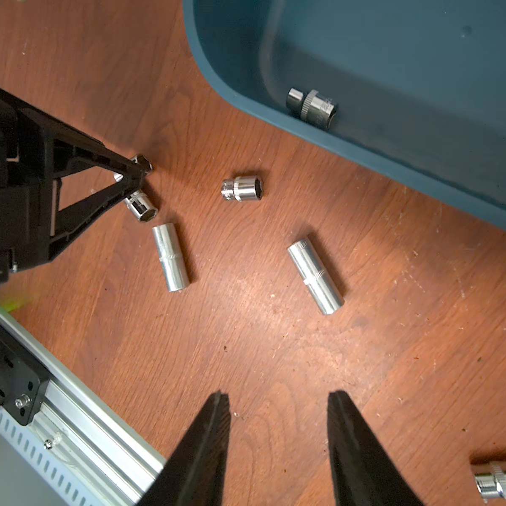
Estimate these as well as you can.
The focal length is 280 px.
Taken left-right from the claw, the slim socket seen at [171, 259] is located 8.5 centimetres to the left.
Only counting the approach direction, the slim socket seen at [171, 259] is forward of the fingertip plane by 12.3 centimetres.
